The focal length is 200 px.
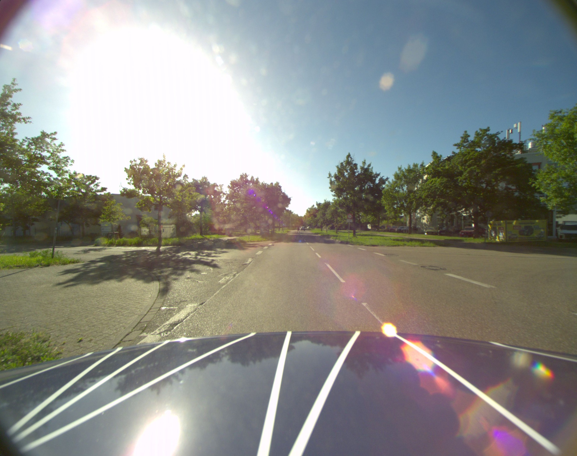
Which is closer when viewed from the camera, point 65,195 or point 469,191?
point 65,195

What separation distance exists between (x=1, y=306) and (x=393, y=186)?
1487 inches

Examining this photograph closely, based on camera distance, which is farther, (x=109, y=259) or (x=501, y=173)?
(x=501, y=173)

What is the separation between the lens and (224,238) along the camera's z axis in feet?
88.8

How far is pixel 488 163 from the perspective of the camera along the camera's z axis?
18.5 metres

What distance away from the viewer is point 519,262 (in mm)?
9823

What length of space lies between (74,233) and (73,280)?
36276 millimetres

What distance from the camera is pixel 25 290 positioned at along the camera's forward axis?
5.63 m

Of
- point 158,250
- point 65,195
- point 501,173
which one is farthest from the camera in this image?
point 501,173

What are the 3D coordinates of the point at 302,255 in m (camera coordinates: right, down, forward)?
(0.72, 1.45, 11.62)

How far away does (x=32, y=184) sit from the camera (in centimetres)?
915

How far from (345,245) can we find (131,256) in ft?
53.4

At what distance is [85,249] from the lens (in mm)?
16410

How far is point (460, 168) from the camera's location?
1976 cm

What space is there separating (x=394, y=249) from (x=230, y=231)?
24.7 m

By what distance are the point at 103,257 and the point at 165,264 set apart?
580 centimetres

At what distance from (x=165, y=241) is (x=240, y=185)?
97.2ft

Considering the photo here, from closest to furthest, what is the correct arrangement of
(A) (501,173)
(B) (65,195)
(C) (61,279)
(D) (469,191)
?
(C) (61,279) → (B) (65,195) → (A) (501,173) → (D) (469,191)

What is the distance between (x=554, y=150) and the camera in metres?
12.4

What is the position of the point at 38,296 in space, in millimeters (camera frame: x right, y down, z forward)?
(-6320, 1664, 5100)

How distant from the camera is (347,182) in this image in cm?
2466

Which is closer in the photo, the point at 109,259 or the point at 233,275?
the point at 233,275

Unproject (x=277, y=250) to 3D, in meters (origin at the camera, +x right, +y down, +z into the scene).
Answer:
(-0.88, 1.41, 14.35)
